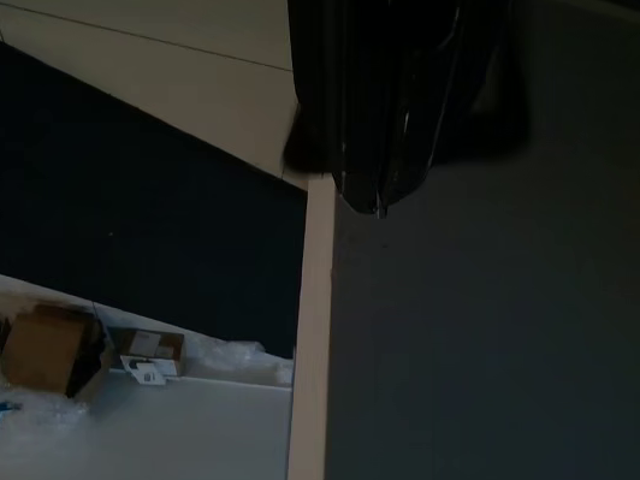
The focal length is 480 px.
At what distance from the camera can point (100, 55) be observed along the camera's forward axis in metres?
0.898

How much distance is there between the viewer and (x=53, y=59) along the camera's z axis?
0.904m

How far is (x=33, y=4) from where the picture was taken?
84.4 cm

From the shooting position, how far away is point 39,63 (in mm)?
905

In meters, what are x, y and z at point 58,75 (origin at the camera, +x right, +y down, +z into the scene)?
(-0.493, -0.310, 0.921)

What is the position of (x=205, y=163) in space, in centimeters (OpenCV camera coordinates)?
(-25.1, -16.8, 105.9)

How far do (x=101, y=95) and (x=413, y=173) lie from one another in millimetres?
1002

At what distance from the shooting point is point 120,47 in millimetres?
886

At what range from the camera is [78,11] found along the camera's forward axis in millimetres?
848

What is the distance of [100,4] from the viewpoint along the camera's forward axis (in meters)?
0.839

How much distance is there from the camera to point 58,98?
3.118 ft

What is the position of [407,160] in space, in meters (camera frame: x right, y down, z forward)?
(0.015, -0.014, 0.082)

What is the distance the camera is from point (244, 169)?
1067 millimetres
